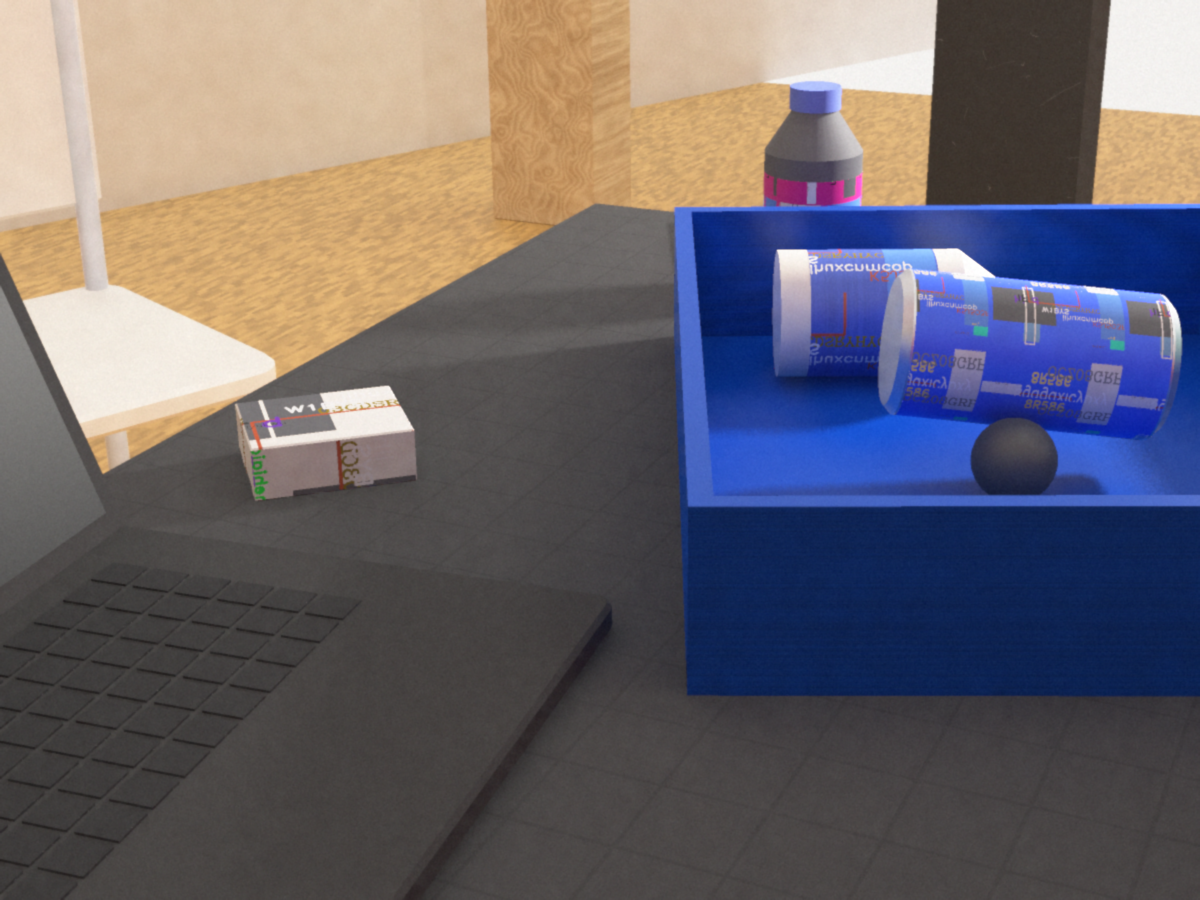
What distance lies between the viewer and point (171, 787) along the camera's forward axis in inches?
22.73

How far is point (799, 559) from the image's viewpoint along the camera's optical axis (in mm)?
630

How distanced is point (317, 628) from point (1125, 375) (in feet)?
1.192

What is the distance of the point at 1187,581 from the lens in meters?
0.629

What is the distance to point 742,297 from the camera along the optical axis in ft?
3.286

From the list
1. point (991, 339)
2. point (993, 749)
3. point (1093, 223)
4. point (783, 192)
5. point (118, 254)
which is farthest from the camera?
point (118, 254)

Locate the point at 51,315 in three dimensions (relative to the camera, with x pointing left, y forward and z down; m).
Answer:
(0.653, 2.145, -0.160)

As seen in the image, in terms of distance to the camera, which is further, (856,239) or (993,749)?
(856,239)

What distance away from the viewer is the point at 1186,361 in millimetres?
962

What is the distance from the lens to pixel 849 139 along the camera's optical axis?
3.446 ft

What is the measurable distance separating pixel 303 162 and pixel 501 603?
4162 mm

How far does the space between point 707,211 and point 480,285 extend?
7.45 inches

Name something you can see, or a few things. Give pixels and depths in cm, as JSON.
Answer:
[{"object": "can", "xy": [1029, 354], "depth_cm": 77.9}]

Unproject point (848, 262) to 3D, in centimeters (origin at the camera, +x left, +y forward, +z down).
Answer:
(-12.7, 91.9, -9.6)

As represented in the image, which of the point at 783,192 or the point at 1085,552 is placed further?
the point at 783,192

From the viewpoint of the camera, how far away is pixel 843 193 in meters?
1.051

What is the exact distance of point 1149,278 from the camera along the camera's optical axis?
99.1cm

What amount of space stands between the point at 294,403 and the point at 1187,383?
455 millimetres
